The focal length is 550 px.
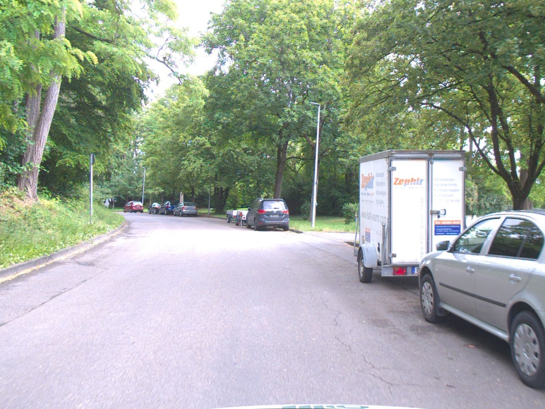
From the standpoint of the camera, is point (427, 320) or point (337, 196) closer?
point (427, 320)

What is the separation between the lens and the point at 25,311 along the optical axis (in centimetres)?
766

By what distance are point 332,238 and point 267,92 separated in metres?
10.8

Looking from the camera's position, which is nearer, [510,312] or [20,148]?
[510,312]

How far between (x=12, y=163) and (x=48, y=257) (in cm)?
716

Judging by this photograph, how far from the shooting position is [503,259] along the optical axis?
5.29 meters

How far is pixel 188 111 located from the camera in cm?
5563

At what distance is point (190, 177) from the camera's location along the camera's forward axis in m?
63.7

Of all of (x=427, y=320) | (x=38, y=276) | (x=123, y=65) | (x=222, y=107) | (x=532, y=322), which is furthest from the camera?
(x=222, y=107)

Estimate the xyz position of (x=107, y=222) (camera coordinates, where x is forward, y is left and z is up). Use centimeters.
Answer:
(2370, 701, -74)

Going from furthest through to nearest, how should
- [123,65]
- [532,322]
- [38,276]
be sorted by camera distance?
[123,65] > [38,276] > [532,322]

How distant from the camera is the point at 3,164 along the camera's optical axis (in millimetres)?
16345

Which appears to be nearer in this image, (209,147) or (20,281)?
(20,281)

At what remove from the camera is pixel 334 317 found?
7468 millimetres

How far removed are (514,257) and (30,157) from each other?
57.5 ft

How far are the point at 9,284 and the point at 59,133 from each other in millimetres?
20168

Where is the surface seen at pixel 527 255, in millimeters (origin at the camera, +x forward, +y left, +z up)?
(4896, -2315, -439)

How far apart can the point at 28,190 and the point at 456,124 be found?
14020mm

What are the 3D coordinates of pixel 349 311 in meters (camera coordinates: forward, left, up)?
(7.79, -1.10, -1.44)

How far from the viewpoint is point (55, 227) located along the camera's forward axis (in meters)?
16.3

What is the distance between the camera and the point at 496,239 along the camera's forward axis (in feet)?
18.4

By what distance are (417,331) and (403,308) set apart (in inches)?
56.1

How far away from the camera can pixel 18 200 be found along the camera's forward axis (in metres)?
17.5
